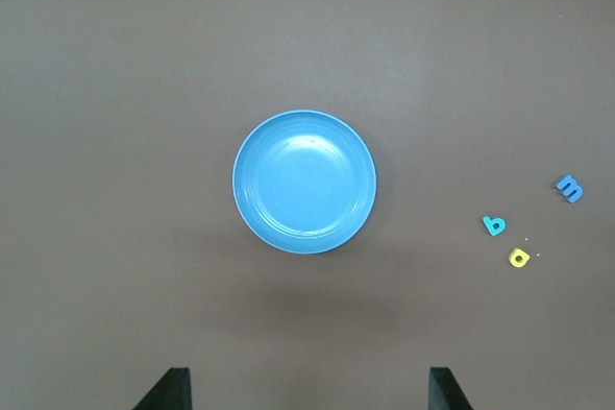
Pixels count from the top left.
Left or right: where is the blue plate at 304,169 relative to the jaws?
left
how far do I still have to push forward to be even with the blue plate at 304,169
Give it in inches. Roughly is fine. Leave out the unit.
16
